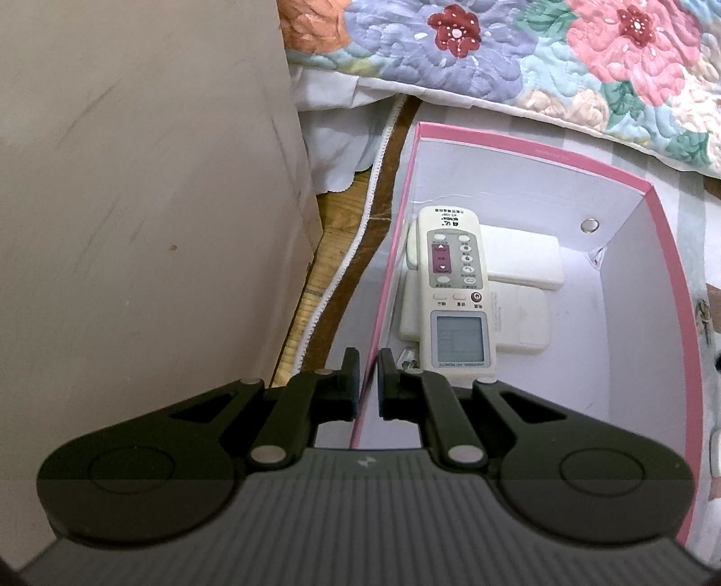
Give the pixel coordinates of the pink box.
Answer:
(672,253)

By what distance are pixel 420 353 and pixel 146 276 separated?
0.169m

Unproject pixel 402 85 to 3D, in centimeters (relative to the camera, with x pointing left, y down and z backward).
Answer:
(-3.1, -14.8, -23.2)

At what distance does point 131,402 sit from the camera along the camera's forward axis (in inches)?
3.97

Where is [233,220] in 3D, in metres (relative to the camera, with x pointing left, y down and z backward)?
(0.064, -0.028, -0.158)

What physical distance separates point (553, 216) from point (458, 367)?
0.161 m

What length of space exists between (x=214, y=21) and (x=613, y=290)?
13.34 inches

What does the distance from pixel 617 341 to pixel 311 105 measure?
31.7cm

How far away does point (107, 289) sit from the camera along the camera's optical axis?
86mm

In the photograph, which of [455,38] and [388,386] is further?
[455,38]

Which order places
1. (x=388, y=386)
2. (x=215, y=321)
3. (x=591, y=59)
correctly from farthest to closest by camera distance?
(x=591, y=59) → (x=215, y=321) → (x=388, y=386)

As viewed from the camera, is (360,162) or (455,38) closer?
(455,38)

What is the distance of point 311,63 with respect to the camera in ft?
0.687

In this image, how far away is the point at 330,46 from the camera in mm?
195

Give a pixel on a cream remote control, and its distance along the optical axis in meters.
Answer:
(455, 288), 0.233 meters

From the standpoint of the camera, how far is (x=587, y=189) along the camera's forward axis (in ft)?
0.727

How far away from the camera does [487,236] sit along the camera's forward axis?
27.4cm

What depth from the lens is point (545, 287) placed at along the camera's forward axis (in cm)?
25.9

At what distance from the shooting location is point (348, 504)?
0.153 ft
